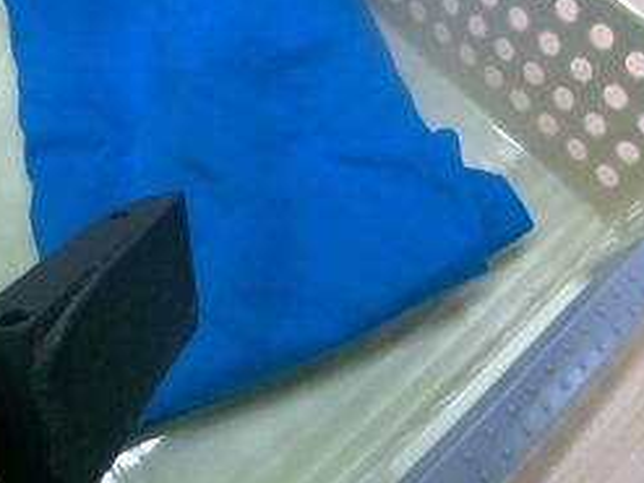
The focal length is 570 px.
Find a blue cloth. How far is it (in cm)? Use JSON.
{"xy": [212, 90], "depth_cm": 20.3}
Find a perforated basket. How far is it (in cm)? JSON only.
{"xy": [593, 105], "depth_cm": 20.1}
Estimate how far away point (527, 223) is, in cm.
20.4
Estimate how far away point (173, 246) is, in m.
0.086
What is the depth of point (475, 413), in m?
0.110
